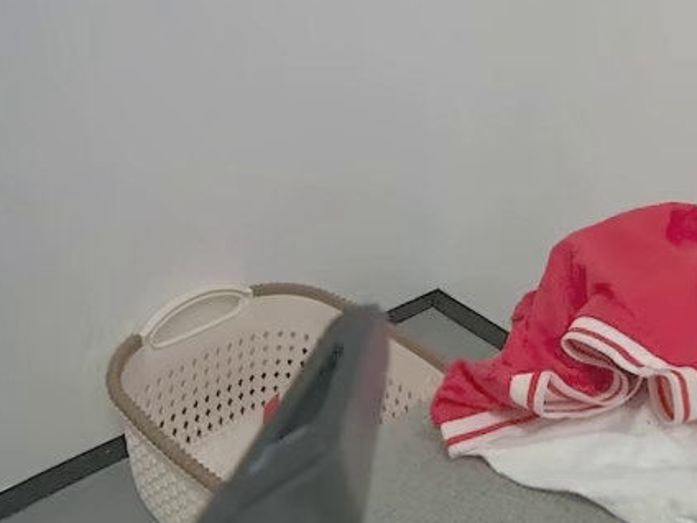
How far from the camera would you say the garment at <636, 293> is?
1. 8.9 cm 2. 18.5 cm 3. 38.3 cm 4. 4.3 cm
3
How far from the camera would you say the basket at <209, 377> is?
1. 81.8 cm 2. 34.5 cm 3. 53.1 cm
1
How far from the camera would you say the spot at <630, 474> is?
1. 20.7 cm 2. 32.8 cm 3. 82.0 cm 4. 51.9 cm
2
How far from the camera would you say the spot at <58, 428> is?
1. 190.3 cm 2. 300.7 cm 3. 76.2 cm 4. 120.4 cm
3
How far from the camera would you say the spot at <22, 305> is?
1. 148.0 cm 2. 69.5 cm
2
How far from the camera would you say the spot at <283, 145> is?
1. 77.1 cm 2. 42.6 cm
1
